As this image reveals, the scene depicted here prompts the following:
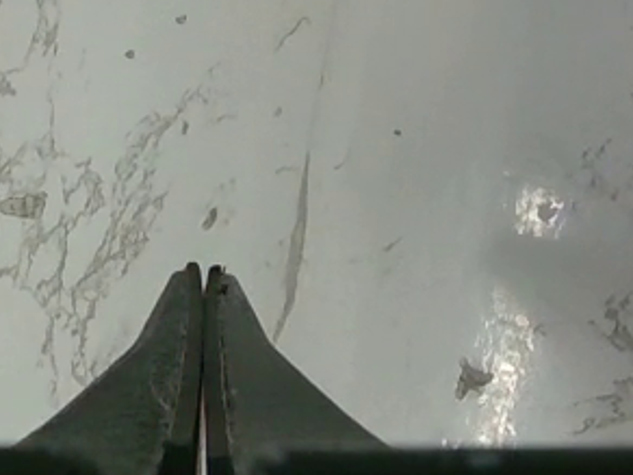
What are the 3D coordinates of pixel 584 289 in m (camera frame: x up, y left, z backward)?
(-0.010, -0.055, -0.184)

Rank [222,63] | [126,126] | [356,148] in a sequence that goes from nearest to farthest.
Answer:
[356,148] → [222,63] → [126,126]

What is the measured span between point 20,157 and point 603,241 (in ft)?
0.642

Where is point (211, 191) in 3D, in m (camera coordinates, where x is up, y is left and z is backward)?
(0.013, 0.030, -0.239)

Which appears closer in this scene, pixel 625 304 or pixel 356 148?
pixel 625 304

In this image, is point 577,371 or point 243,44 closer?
point 577,371

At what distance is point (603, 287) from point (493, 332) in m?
0.026

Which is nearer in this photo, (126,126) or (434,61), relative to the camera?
(434,61)

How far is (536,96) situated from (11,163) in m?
0.186

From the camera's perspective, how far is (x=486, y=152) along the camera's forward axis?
7.64 inches

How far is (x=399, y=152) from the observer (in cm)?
20.6

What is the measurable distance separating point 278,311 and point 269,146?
44 millimetres

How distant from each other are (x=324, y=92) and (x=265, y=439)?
0.483 ft

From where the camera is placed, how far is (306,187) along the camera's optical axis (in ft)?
0.725

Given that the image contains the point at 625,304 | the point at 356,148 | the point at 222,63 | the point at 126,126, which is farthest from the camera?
the point at 126,126

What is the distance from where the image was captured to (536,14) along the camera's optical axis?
18.6 centimetres

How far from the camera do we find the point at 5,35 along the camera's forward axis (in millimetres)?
290

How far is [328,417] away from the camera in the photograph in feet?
0.287

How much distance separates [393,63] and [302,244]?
0.052 meters

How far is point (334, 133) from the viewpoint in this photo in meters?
0.216

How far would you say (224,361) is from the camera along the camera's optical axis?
4.05 inches

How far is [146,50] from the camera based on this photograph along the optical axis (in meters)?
0.251

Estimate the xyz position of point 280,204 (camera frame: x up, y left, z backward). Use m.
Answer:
(0.009, 0.010, -0.226)
